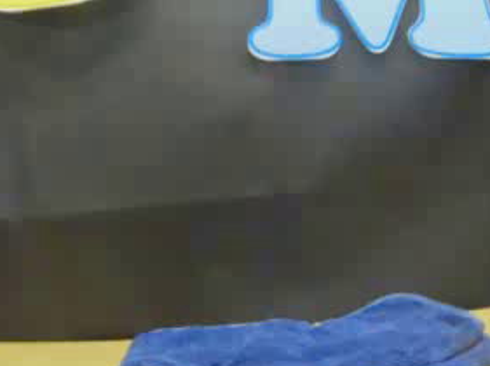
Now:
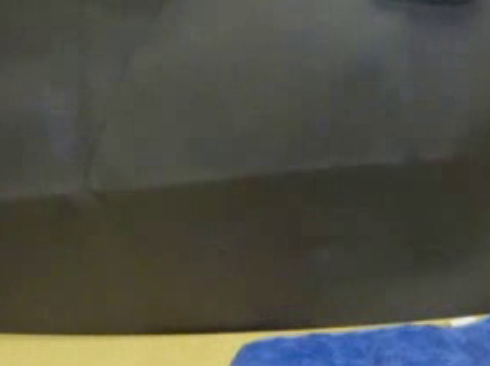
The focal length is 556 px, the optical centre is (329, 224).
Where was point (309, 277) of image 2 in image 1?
[198, 290]
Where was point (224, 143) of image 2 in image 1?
[128, 179]
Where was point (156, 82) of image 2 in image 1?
[77, 130]
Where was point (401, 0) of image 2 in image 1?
[270, 63]
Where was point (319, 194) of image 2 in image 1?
[204, 219]
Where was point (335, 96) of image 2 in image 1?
[216, 141]
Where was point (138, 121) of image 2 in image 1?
[63, 160]
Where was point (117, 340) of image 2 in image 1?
[42, 344]
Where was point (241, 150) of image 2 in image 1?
[142, 184]
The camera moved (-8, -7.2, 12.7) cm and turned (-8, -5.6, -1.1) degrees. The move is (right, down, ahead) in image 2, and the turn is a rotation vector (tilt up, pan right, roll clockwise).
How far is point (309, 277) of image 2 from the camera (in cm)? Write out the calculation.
Same point in image 1: (198, 290)
Lens distortion: too large to triangulate
Depth by eye ≈ 59.9 cm
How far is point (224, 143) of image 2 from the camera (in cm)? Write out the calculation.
Same point in image 1: (128, 179)
Lens distortion: too large to triangulate
Depth by eye ≈ 55.3 cm
